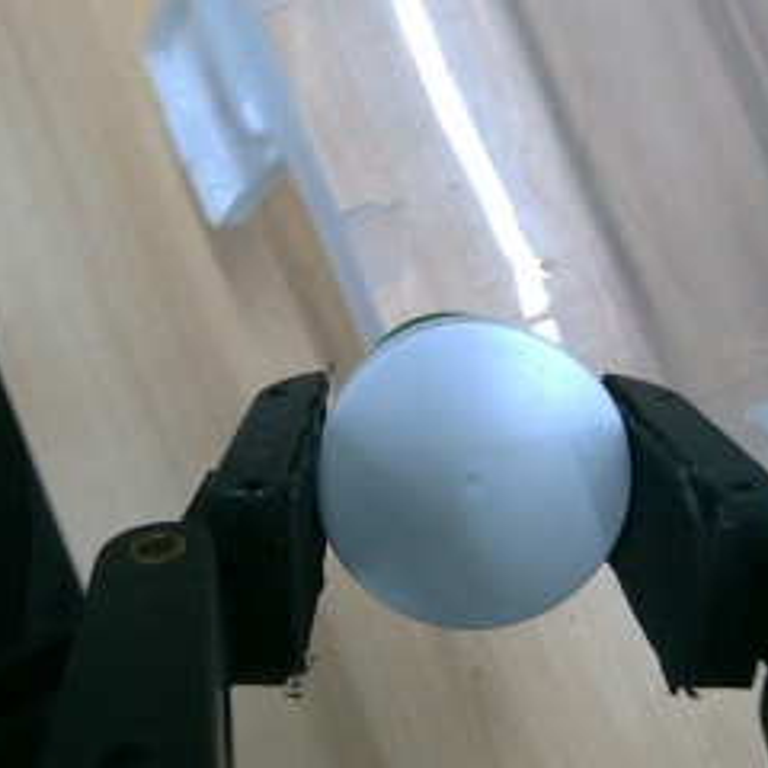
Please check if the white cap's width goes beyond 8 centimetres. No.
